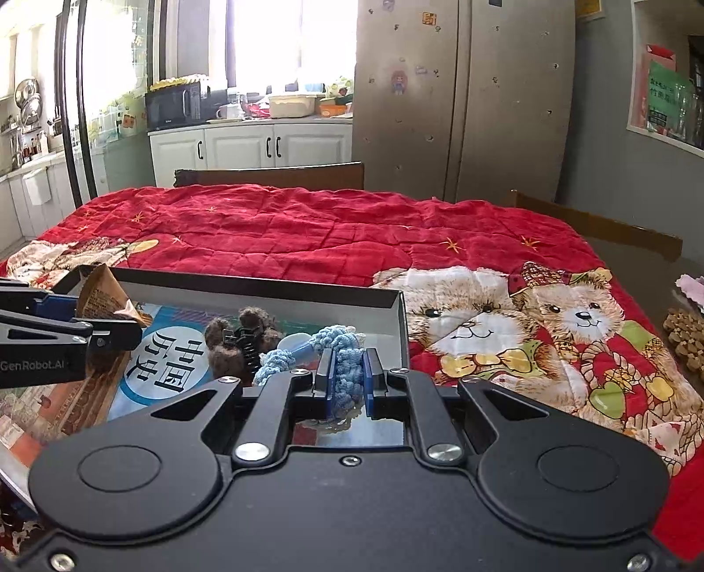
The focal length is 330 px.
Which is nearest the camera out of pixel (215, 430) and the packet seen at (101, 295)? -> Pixel (215, 430).
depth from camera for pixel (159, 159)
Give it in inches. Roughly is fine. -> 70 inches.
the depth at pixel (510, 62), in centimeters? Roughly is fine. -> 97 centimeters.
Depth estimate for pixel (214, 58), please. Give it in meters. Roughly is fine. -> 1.73 meters.
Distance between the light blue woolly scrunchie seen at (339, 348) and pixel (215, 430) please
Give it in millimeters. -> 80 millimeters.
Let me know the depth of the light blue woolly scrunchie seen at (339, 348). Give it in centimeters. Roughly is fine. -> 14 centimeters.
